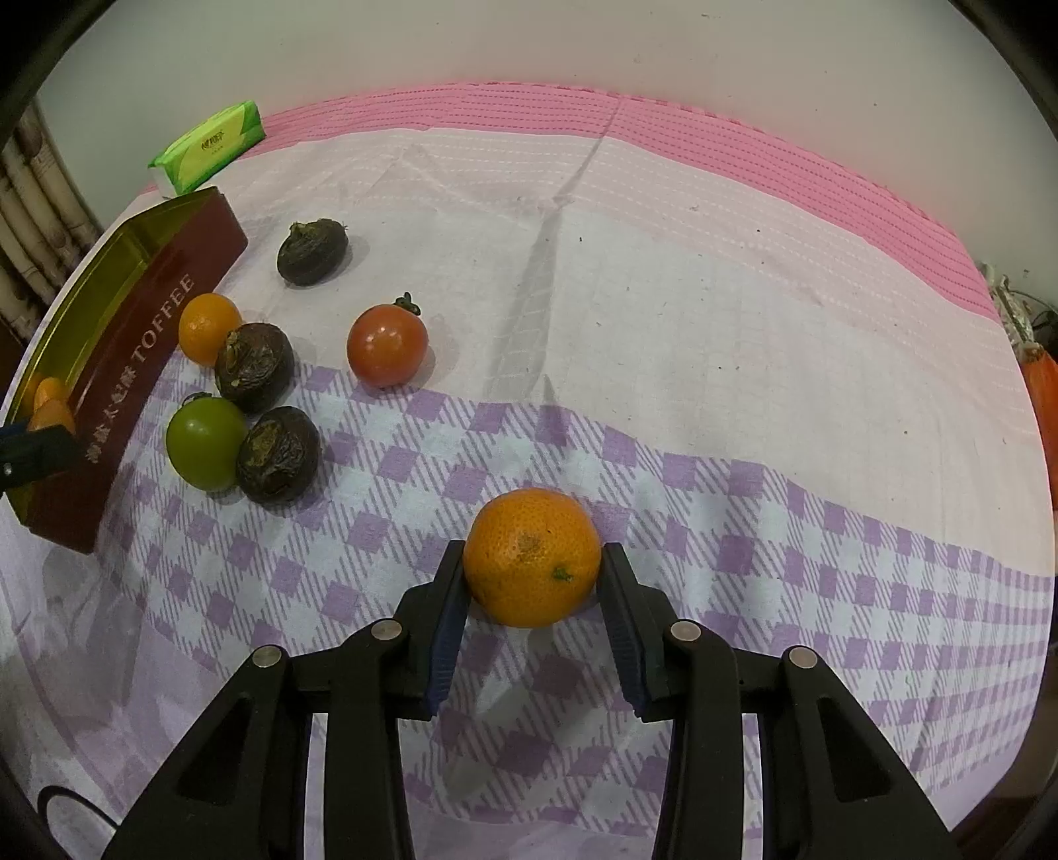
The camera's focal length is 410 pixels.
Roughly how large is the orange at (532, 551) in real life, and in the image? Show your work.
True size ≈ 3.8 cm
Edge pixels: (524, 628), (539, 488)
Apparent size = √((539 − 524)² + (628 − 488)²) = 141 px
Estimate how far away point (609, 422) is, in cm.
14.6
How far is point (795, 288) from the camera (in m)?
0.18
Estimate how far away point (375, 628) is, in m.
0.08
